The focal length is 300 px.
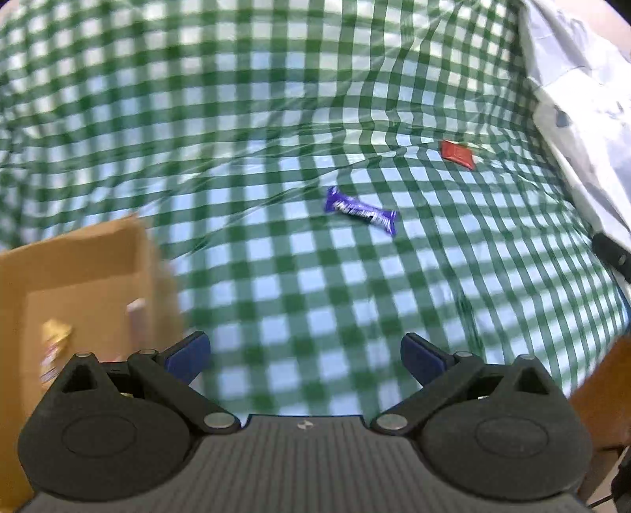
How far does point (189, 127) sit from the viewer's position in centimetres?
44.5

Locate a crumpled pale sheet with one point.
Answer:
[580,118]

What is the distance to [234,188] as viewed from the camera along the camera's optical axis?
1.453 feet

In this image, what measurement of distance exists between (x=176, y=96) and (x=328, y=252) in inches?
14.58

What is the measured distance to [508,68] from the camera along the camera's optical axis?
1.560ft

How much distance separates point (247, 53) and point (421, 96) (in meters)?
0.354

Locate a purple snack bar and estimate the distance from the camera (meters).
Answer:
(360, 211), 0.419 meters

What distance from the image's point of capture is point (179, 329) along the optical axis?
326 millimetres

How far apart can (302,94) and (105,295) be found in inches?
17.54

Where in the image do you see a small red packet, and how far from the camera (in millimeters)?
(458,154), 527 millimeters

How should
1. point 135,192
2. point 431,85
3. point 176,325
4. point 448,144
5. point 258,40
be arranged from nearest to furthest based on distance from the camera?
1. point 176,325
2. point 258,40
3. point 135,192
4. point 431,85
5. point 448,144

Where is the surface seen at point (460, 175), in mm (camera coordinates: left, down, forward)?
(-302, -175, 506)

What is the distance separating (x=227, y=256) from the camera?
15.35 inches

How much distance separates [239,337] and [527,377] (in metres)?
0.312

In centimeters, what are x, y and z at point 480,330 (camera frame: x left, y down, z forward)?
(-24.5, 9.4, 35.5)

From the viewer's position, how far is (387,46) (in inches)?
16.43

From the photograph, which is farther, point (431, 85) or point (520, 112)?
point (520, 112)

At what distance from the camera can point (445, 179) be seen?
19.39 inches

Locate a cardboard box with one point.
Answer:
(79, 268)

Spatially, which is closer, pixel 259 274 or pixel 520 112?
pixel 259 274

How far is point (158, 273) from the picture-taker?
28.8 cm

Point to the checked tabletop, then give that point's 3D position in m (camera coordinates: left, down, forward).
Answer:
(316, 284), at (-0.011, 0.027, 0.381)
